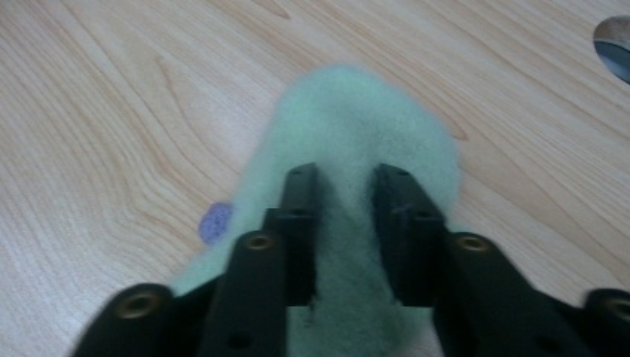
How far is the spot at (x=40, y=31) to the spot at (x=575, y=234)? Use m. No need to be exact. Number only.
0.23

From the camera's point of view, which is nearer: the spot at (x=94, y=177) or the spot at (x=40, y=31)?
spot at (x=94, y=177)

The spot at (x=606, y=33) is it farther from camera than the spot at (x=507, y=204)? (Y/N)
Y

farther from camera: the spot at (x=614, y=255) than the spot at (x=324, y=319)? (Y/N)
Y

